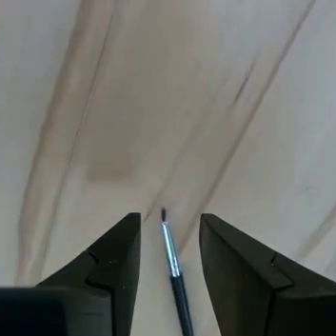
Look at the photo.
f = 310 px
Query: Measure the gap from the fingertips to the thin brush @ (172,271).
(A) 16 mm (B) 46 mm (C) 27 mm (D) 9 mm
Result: B
